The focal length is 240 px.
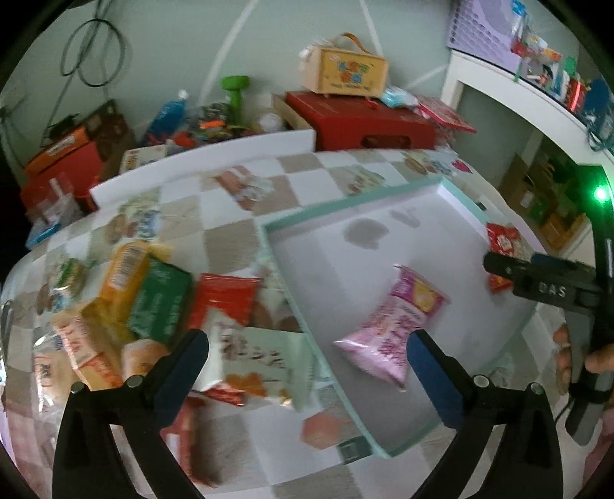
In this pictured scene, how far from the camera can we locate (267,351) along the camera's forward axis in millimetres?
167

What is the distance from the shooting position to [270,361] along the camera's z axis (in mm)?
163

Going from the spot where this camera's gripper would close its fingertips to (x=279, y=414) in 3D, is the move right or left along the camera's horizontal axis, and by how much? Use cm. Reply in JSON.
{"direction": "left", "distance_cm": 2.0}

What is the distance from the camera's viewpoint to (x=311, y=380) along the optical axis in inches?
6.82

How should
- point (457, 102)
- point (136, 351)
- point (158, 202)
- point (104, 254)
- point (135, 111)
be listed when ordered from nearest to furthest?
point (136, 351) < point (104, 254) < point (158, 202) < point (135, 111) < point (457, 102)

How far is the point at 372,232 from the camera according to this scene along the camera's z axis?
0.873 feet

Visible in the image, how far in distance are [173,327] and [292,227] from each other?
0.15m

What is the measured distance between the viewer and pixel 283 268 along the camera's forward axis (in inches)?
9.11

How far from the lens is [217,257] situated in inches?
9.45

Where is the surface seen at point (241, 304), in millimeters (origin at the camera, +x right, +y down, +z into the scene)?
(-58, 36, 204)

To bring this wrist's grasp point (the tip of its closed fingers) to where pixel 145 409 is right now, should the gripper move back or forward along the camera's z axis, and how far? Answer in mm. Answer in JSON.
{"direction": "back", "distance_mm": 80}

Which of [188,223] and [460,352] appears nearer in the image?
[460,352]

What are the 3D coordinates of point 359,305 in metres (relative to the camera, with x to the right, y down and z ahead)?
(0.049, 0.038, 0.212)

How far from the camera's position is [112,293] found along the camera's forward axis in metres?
0.16

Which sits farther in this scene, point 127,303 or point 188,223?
point 188,223

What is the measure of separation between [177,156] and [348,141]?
329 mm

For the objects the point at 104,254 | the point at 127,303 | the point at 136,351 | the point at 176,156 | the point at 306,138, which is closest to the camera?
the point at 136,351

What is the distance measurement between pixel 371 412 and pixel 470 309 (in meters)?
0.15

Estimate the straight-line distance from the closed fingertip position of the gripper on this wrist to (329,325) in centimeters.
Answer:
7.4

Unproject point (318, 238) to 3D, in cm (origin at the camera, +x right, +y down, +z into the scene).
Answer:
(1.4, -2.8, 25.6)

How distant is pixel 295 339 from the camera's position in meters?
0.18

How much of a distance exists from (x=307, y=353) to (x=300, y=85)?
668 millimetres

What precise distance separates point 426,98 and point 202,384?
860 millimetres

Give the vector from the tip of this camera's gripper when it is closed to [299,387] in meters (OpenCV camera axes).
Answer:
(-0.004, 0.061, 0.035)

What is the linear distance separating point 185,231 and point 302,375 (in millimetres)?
207

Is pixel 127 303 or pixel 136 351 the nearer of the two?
pixel 136 351

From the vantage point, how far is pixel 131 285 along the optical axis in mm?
171
